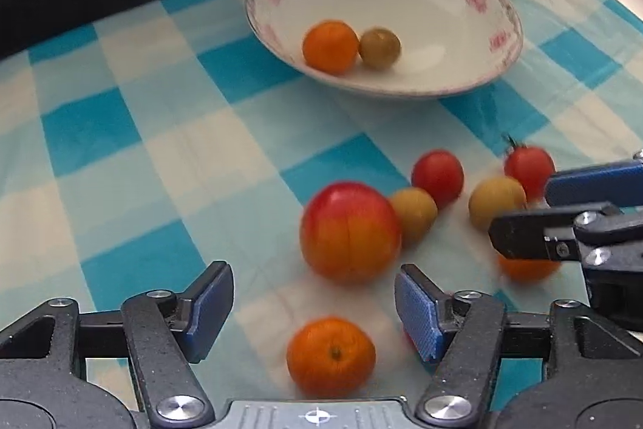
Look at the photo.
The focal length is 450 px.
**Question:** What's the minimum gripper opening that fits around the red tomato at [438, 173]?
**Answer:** roughly 27 mm

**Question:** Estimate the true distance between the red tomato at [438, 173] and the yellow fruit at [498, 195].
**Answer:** roughly 32 mm

